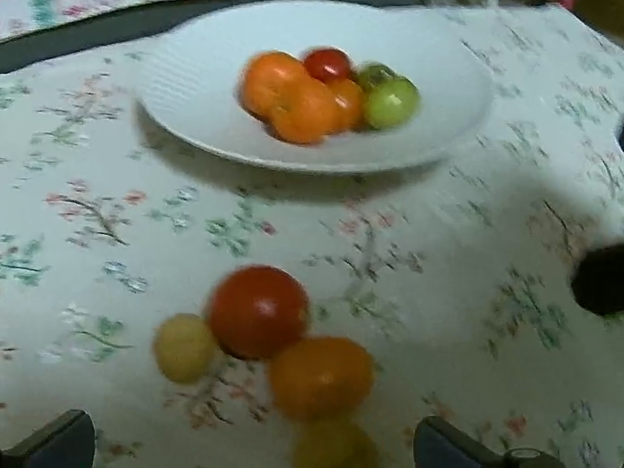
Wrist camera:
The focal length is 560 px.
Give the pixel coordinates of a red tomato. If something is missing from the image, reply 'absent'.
(x=259, y=310)
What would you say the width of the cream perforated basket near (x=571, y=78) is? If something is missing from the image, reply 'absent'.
absent
